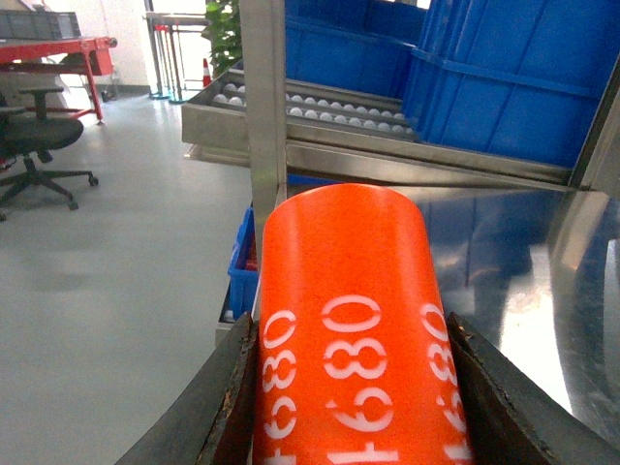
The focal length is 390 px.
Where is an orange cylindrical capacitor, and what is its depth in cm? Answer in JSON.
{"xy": [343, 243], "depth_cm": 8.5}
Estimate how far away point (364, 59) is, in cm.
114.5
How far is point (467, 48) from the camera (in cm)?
71.2
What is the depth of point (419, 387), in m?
0.07
